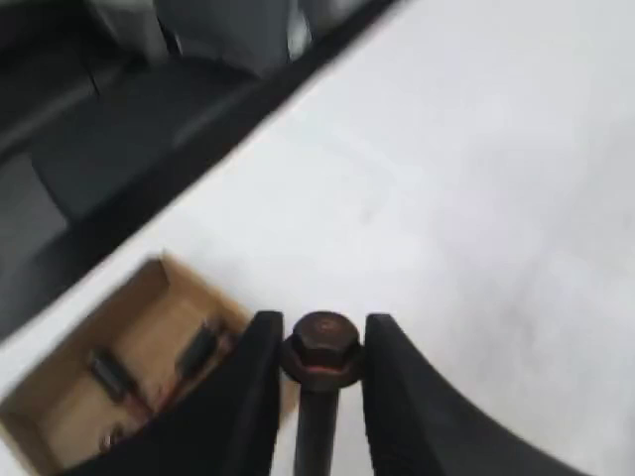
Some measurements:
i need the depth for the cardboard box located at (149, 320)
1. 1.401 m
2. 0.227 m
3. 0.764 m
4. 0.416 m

4

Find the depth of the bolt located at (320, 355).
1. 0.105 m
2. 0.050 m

1

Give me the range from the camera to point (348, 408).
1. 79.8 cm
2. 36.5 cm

2

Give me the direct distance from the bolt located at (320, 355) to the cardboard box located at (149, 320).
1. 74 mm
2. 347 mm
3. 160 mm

2

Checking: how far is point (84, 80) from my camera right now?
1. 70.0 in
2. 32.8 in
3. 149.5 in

1

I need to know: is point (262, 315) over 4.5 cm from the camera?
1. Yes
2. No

1

